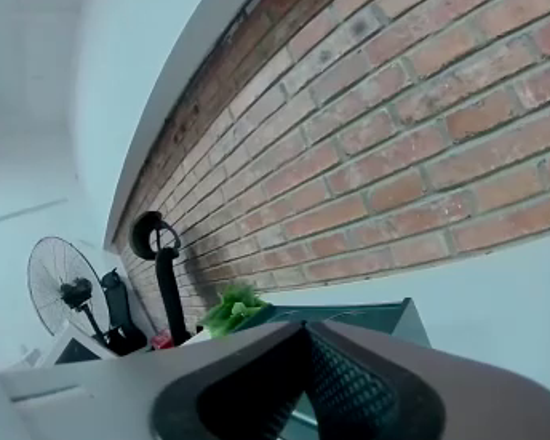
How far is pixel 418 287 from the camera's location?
39.8cm

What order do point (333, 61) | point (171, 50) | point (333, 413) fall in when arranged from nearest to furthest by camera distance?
point (333, 413) → point (333, 61) → point (171, 50)

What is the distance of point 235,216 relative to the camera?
0.737 metres

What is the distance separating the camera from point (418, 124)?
0.328m

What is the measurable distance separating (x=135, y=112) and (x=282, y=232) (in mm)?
642

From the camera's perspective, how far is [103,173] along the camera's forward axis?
1.301 m

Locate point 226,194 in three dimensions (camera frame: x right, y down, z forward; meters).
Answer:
(-0.149, -0.077, 0.738)

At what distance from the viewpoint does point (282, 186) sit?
0.571 metres

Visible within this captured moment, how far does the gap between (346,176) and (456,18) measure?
0.334 m

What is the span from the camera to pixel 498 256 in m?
0.288

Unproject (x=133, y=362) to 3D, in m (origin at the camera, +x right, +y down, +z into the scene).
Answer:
(-0.050, 0.049, 0.074)

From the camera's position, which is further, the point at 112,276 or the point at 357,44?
the point at 112,276

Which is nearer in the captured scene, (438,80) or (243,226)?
(438,80)

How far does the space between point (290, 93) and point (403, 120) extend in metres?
0.249

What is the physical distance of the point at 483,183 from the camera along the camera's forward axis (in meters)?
0.284

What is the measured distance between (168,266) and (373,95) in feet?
2.301

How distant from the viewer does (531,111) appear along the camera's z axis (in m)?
0.204

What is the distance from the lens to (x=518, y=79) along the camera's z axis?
0.663ft

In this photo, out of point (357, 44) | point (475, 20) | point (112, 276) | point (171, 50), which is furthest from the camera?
point (112, 276)

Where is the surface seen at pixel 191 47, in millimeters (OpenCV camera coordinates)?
(-221, -420, 513)

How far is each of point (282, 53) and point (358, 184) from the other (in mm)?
330

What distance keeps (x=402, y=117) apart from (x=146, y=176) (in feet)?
3.981

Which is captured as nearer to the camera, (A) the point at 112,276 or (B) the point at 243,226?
(B) the point at 243,226
